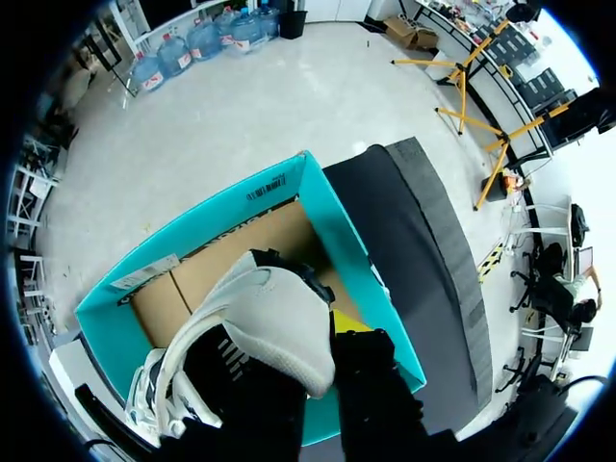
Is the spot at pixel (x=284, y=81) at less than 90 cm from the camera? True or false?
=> false
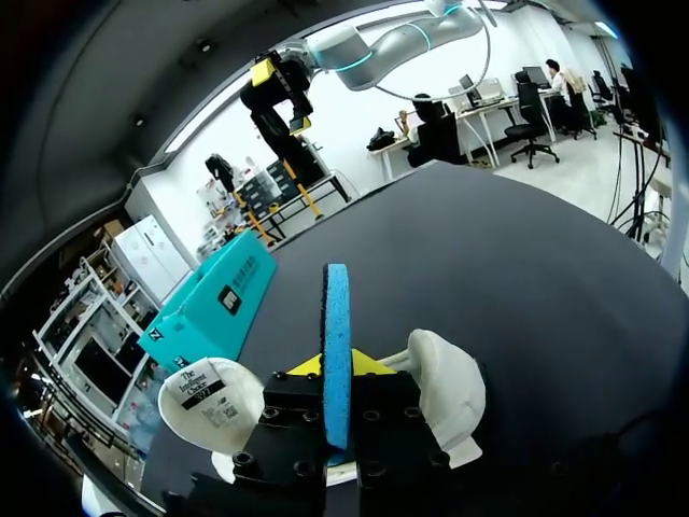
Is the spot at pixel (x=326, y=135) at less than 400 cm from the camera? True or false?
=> true
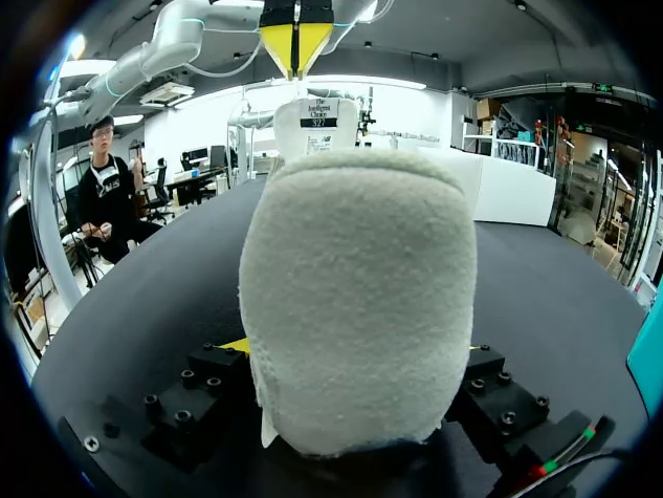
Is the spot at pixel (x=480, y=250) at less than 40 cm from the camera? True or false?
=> true
